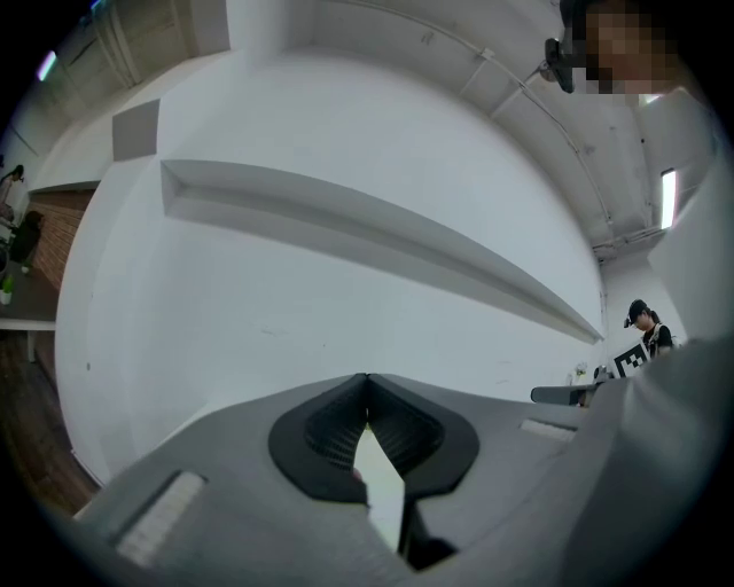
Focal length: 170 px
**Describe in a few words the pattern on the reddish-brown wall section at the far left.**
Rows of bricks

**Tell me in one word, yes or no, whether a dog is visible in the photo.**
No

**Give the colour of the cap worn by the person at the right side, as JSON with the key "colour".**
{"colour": "black"}

**whats closer to the camera the wall at pixel (x=343, y=276) or the spot at (x=501, y=343)**
The wall at pixel (x=343, y=276)

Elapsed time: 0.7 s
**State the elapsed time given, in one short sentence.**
The elapsed time is 0.7 s.

